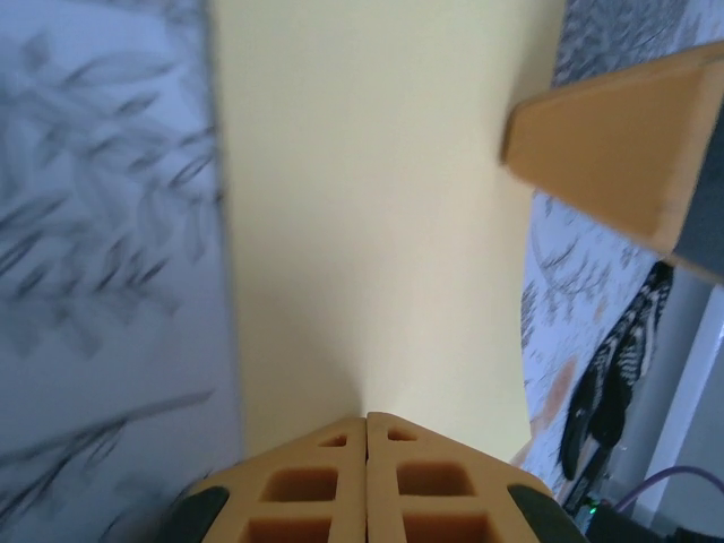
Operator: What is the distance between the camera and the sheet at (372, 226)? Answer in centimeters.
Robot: Close to 7.9 cm.
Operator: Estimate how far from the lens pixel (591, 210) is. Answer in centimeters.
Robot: Pixel (591, 210) sits about 9.5 cm away.
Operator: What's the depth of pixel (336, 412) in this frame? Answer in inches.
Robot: It's 3.4 in away.
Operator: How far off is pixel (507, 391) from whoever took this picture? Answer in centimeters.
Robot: About 16.2 cm from the camera.
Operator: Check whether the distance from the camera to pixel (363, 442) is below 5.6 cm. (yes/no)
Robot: no
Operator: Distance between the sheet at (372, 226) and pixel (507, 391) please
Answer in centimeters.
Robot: 11.1 cm
